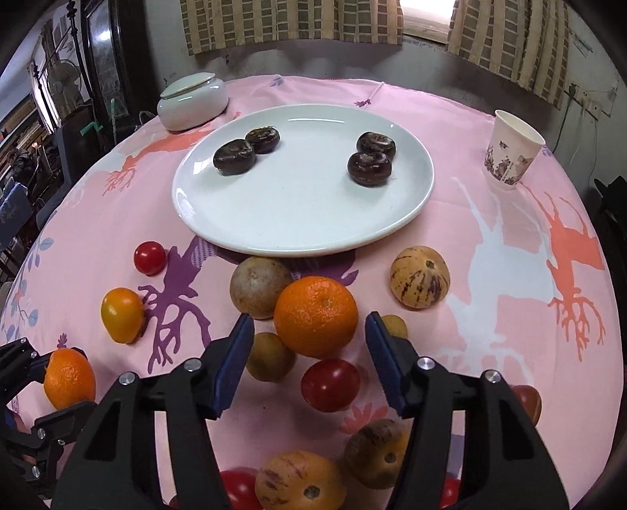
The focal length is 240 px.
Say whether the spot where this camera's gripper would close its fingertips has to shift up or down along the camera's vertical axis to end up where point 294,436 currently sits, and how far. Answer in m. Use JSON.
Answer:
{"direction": "down", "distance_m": 0.068}

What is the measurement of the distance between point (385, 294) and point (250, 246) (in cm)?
9.6

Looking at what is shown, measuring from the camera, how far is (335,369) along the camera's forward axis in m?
0.114

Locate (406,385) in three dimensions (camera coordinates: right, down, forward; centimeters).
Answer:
(3.3, 4.4, 6.9)

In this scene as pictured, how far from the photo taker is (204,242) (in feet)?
0.635

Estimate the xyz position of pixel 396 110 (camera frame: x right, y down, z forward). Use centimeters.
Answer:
(13.7, -23.2, 31.7)

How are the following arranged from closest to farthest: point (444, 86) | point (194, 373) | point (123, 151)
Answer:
point (194, 373), point (123, 151), point (444, 86)

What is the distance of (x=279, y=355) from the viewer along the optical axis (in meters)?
0.125

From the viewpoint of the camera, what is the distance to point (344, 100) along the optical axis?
0.345 m

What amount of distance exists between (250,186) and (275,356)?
6.51 inches

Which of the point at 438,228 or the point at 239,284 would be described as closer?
the point at 239,284

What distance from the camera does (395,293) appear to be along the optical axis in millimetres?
148

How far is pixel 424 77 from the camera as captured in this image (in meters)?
0.637

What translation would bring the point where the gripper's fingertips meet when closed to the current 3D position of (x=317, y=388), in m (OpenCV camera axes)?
(0.002, 0.031, -0.019)

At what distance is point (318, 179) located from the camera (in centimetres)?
22.6

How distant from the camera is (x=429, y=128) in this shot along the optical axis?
0.288 m

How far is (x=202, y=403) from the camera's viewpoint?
0.199 feet

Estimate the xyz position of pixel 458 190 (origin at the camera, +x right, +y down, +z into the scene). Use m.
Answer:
(0.158, -0.070, 0.216)

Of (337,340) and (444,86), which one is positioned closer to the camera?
(337,340)

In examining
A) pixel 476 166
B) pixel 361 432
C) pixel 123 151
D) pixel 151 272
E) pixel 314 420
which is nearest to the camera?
pixel 361 432

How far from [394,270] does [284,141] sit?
21.1 cm

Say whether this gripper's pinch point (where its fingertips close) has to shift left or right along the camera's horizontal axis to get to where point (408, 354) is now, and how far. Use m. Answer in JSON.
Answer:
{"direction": "right", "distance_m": 0.037}

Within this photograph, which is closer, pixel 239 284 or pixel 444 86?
pixel 239 284

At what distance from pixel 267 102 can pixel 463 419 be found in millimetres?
481

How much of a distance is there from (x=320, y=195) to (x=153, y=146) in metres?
0.341

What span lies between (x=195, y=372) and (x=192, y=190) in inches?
7.68

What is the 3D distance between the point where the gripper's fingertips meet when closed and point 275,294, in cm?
2.8
